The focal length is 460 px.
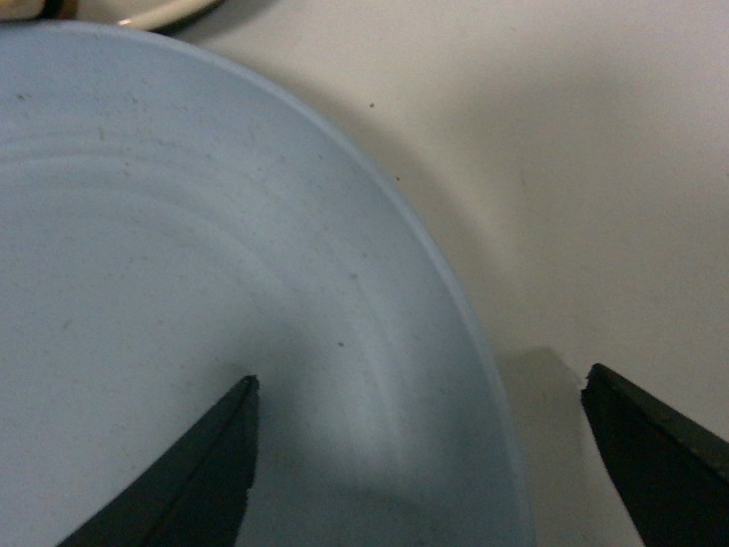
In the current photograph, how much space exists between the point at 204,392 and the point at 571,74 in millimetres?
121

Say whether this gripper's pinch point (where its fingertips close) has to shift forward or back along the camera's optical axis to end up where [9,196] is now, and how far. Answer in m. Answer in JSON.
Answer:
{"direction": "forward", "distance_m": 0.018}

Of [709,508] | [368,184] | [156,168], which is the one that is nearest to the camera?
[709,508]

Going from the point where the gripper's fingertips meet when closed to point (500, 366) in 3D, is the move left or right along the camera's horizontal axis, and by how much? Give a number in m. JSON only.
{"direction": "right", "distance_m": 0.022}

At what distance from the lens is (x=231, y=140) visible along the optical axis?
106 millimetres

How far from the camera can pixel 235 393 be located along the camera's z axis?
3.62 inches

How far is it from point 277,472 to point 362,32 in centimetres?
11.3

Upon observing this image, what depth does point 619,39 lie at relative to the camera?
11.9cm

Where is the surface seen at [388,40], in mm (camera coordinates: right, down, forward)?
(6, -65, 122)

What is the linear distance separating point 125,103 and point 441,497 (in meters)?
0.12

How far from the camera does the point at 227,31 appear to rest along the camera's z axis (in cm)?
12.5

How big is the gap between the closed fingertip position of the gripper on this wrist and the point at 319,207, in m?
0.04

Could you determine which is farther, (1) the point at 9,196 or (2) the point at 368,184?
(1) the point at 9,196

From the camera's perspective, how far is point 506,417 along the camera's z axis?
0.08m

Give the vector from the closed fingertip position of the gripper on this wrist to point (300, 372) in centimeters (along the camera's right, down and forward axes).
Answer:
(-2.3, -0.1, 0.3)

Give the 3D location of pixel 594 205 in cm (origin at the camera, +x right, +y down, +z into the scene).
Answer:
(5.5, -1.8, 10.8)

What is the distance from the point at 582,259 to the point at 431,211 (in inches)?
1.46

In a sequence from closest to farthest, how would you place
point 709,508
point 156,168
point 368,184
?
point 709,508 → point 368,184 → point 156,168

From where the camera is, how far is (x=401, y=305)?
95 millimetres

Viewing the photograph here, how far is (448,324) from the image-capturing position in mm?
87

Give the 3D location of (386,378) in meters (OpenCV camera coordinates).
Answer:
(0.005, 0.021, 0.097)

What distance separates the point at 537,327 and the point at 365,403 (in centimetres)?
4.2

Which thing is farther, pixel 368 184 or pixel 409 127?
pixel 409 127

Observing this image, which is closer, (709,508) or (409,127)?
(709,508)

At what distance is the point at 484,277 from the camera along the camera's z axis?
105mm

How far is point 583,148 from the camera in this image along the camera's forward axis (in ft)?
0.37

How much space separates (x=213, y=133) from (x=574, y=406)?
10.2 cm
